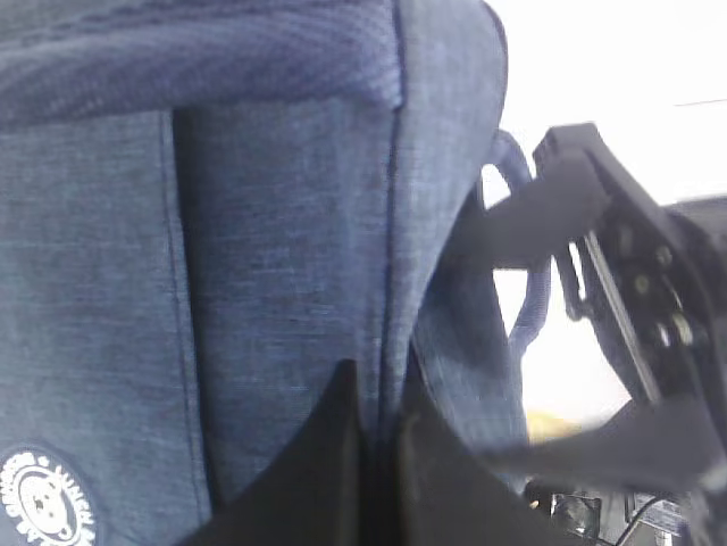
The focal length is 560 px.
**What is the depth value of pixel [190, 439]?
A: 84 mm
B: 136 mm**
B

**As seen in the photo, which lies farther from the camera: pixel [308, 520] or pixel [181, 435]?
A: pixel [308, 520]
B: pixel [181, 435]**
B

**Let me know the depth of pixel [443, 452].
A: 122 mm
B: 82 mm
C: 54 mm
D: 36 mm**
B

**Determine whether pixel [268, 323] is positioned at a distance of less than 60 mm from the camera.
A: No
B: Yes**
A

**Can you tell if pixel [212, 249] is closer to the camera than pixel [282, 474]?
A: Yes
B: No**
B

